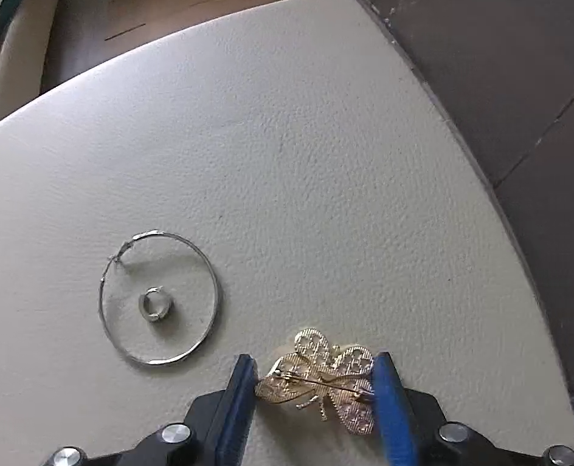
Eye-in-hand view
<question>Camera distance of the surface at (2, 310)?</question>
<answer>The camera is 13.9 cm from the surface at (2, 310).</answer>
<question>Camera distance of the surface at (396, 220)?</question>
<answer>The camera is 13.9 cm from the surface at (396, 220).</answer>
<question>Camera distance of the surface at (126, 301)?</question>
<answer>The camera is 13.7 cm from the surface at (126, 301).</answer>
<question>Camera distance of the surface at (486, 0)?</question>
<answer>The camera is 45.0 cm from the surface at (486, 0).</answer>
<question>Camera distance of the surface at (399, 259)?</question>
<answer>The camera is 13.3 cm from the surface at (399, 259).</answer>
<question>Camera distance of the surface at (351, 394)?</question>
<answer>The camera is 11.5 cm from the surface at (351, 394).</answer>
